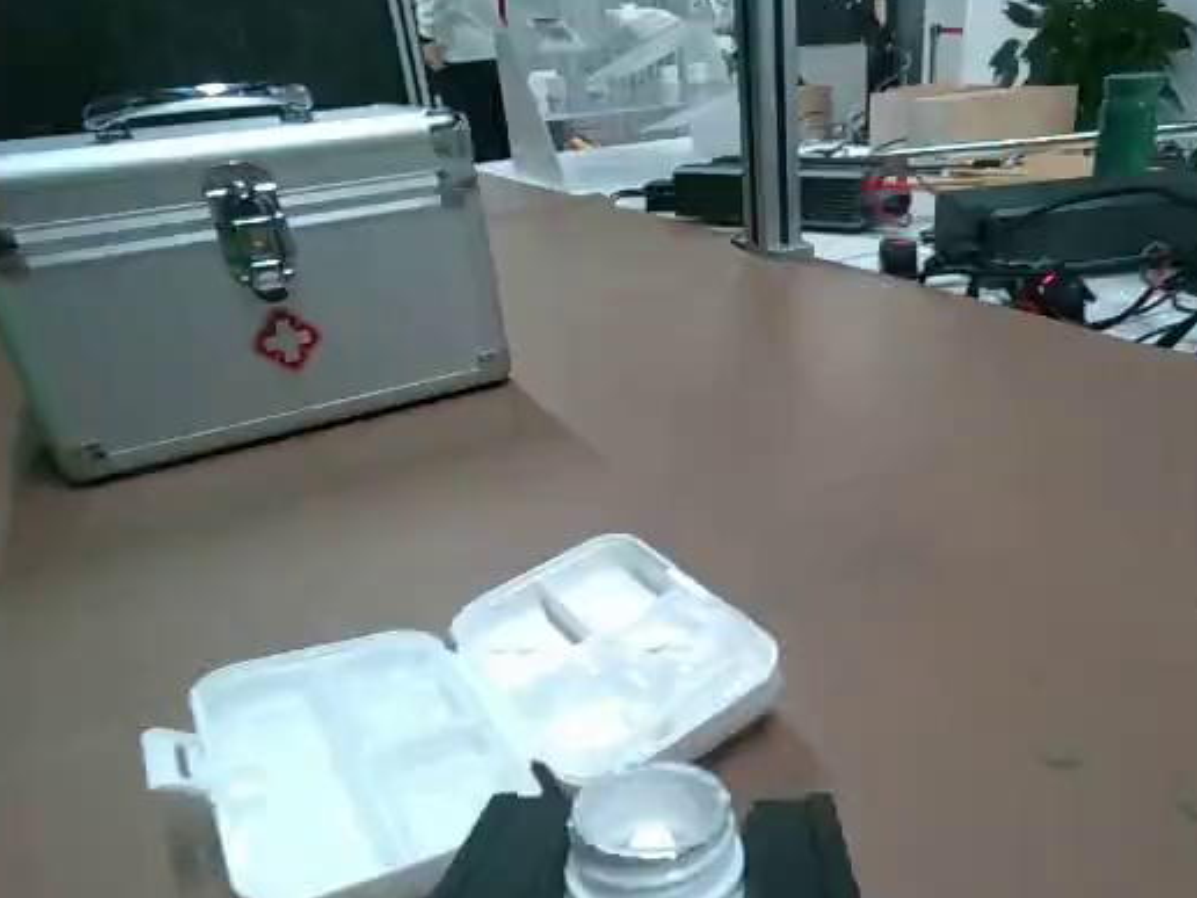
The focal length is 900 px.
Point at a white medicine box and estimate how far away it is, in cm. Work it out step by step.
Location: (349, 762)
Edge pixels: (217, 821), (757, 625)
Apparent size = √((757 - 217)² + (821 - 625)²) = 574 px
True size ≈ 15.2 cm
Depth = focal length × true size / apparent size = 900 × 15.2 / 574 = 23.8 cm
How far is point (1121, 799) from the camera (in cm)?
24.1
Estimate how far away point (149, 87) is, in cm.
144.7
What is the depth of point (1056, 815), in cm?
23.8
